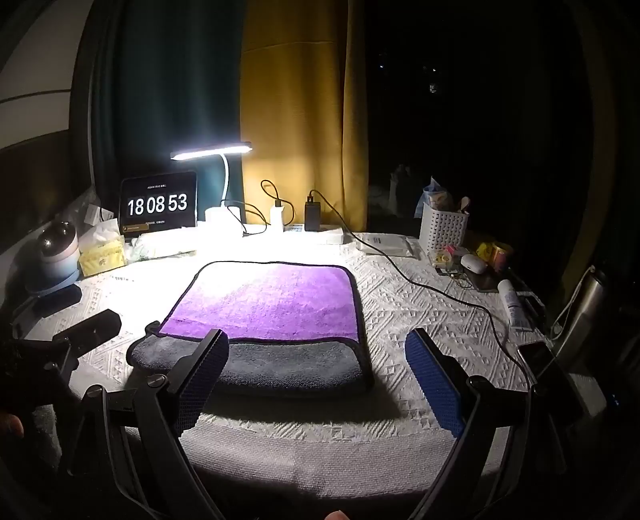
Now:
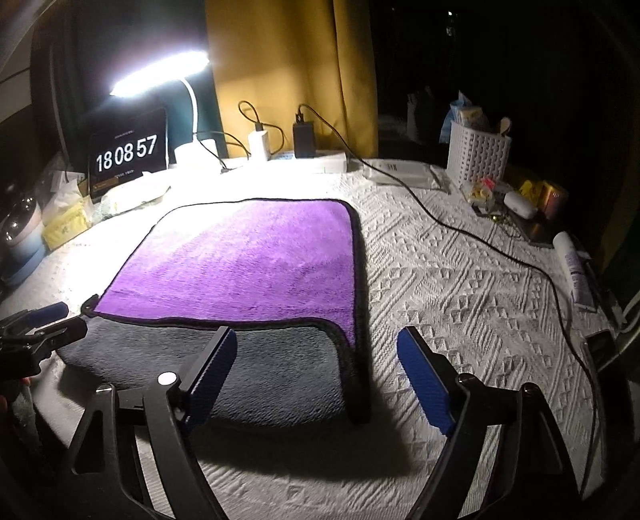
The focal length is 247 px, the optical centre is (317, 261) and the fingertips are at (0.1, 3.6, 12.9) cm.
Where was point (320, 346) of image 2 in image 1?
[342, 350]
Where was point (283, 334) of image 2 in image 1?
[319, 345]
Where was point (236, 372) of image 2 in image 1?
[294, 365]
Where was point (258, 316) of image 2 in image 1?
[299, 337]
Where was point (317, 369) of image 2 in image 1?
[343, 361]
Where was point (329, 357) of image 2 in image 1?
[348, 355]
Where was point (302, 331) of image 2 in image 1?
[330, 343]
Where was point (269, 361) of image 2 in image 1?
[313, 359]
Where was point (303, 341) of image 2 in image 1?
[331, 348]
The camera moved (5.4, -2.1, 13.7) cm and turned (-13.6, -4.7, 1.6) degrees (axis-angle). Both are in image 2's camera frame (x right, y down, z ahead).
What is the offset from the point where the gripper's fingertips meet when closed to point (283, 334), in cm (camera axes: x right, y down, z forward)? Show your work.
In image 1: (319, 345)
Lens distortion: small
Without the rotation = (319, 345) rotated by (13.6, 4.7, -1.6) degrees = (340, 283)
Shift in x = 340 − 283 = 57 px
Pixels from centre = 340 − 317 = 23 px
Depth = (focal length × move right − pixels from centre × move ahead) ÷ shift = (247 × 5.4 − 23 × 13.7) ÷ 57 = (1333.8 − 315.1) ÷ 57 = 1018.7 ÷ 57 = 17.9 cm
Right of the camera ≈ -2.6 cm
Down from the camera ≈ 5.5 cm
Offset = (right, down, depth) − fingertips = (-2.6, 5.5, 17.9) − (0.1, 3.6, 12.9) = (-2.7, 1.9, 5.0) cm
If I closed now, would that point be between the fingertips? no
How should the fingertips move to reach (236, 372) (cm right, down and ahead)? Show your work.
In image 1: (294, 365)
Lens distortion: too large to triangulate
Depth ≈ 14.8 cm
Right of the camera ≈ -5.5 cm
Down from the camera ≈ 7.5 cm
Offset = (right, down, depth) − fingertips = (-5.5, 7.5, 14.8) − (0.1, 3.6, 12.9) = (-5.6, 3.9, 1.9) cm
If I closed now, would that point be between the fingertips? no
